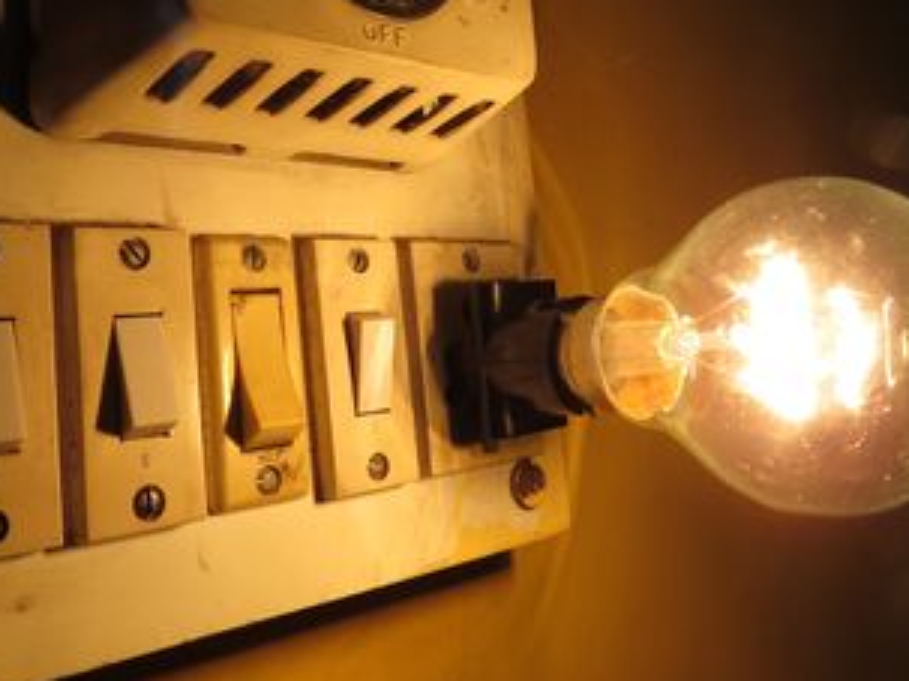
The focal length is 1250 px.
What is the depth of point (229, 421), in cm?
24.6
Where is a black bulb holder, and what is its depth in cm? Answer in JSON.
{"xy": [505, 358], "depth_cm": 28.8}
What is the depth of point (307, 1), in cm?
21.7
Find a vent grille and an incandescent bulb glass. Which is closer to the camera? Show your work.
Vent grille: pixel (313, 82), depth ≈ 23.3 cm
Incandescent bulb glass: pixel (805, 346), depth ≈ 27.9 cm
Compare the depths: 23.3 < 27.9
Closer to the camera: vent grille
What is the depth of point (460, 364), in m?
0.29
